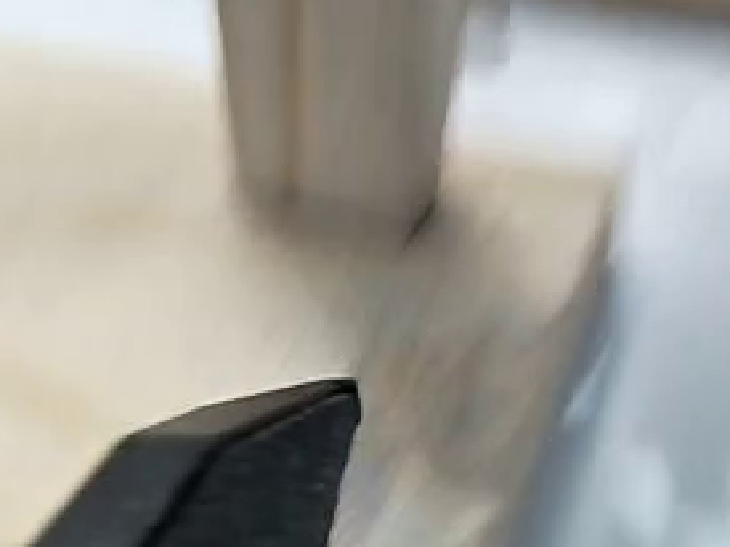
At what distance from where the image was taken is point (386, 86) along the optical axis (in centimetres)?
15.7

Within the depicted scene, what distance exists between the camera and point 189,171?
0.19m

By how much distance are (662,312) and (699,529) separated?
5.0 centimetres

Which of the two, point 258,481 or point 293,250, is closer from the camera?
point 258,481

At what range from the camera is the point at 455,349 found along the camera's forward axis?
15.3 cm

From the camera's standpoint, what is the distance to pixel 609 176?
178 mm

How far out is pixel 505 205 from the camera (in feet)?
0.58

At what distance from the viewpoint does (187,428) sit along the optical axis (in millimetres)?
76

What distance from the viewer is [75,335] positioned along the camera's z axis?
164mm

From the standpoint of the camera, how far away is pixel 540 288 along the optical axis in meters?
0.16

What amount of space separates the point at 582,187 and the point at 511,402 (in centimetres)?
5.8

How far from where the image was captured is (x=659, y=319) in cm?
16.4

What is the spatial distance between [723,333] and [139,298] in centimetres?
11.7

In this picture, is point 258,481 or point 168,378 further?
point 168,378

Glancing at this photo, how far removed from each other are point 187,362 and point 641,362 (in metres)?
0.09

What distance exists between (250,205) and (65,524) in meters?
0.12

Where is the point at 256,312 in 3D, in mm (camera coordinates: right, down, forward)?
(-20, 8, 162)

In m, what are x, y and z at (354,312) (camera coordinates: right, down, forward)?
(-0.002, 0.008, 0.161)

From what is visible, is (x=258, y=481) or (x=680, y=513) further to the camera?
(x=680, y=513)

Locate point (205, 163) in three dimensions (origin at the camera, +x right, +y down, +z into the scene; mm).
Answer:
(-33, -23, 193)

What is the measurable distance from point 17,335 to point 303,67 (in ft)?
0.23
